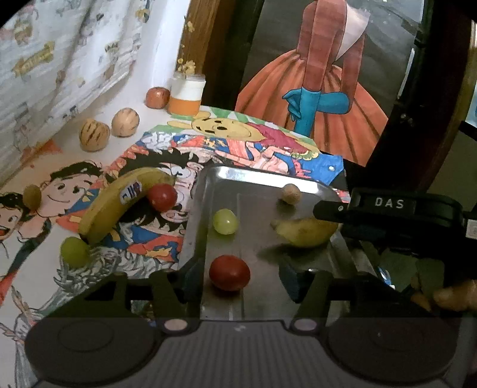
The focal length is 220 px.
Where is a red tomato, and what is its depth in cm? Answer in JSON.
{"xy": [162, 197], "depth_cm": 21.3}
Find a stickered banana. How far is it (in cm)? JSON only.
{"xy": [119, 203], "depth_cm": 18.4}
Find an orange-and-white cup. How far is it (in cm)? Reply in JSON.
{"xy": [186, 99], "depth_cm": 46.5}
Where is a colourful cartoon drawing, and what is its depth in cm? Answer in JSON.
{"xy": [238, 149], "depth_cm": 36.6}
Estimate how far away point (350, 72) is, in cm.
62.2
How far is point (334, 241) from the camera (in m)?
0.247
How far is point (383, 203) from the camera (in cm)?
12.0
